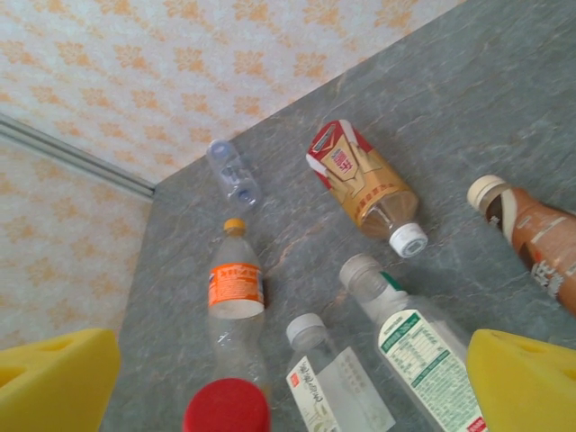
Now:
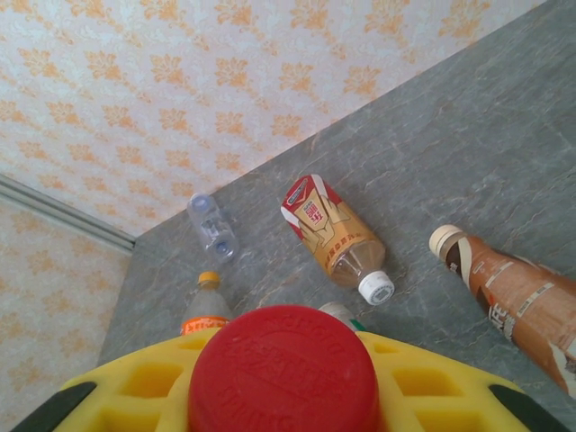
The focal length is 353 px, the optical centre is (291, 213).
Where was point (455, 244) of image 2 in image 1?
[498, 196]
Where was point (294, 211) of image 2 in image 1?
[321, 159]
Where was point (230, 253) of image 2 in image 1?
[253, 201]
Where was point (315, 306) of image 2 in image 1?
[342, 257]
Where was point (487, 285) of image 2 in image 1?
[533, 241]
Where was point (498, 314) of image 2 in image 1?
[543, 271]
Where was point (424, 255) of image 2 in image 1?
[460, 206]
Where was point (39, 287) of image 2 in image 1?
[65, 233]
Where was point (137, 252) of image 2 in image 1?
[157, 199]
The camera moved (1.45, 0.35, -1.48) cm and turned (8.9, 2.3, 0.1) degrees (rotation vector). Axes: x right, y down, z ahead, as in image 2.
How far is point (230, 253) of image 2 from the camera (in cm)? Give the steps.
In image 1: (253, 201)
Lens distortion: small
With the camera's turn undone = (253, 201) rotated by (-8.9, -2.3, -0.1) degrees = (238, 256)
Parallax in x = 238 - 230 = 8 px, too small to triangulate
Depth ≈ 55.2 cm
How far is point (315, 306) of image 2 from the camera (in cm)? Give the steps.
In image 1: (342, 257)
Lens distortion: small
With the camera's turn undone = (342, 257) rotated by (-8.9, -2.3, -0.1) degrees = (329, 314)
Parallax in x = 329 - 315 = 14 px
Pixels from centre = 329 - 291 = 38 px
Depth = (focal length * move right - pixels from centre * move ahead) / parallax = (353 * 1.45 - 38 * (-1.48)) / 14 = (511.85 - (-56.24)) / 14 = 568.09 / 14 = 40.6 cm
